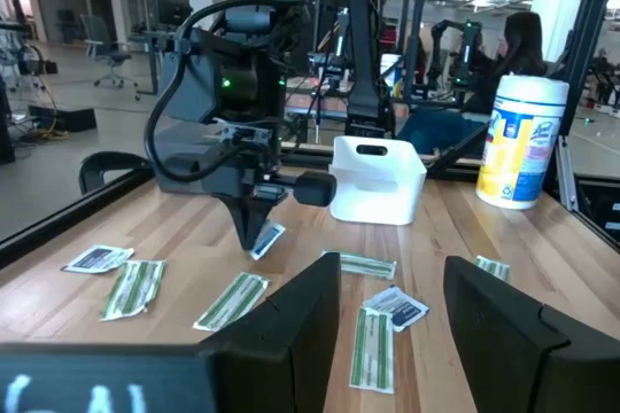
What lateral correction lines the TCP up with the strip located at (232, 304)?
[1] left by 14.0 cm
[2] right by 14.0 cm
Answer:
1
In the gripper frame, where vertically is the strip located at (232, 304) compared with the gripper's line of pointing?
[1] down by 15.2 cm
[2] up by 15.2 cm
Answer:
1
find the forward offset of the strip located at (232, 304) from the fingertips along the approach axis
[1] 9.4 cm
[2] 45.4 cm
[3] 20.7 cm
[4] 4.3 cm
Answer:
3
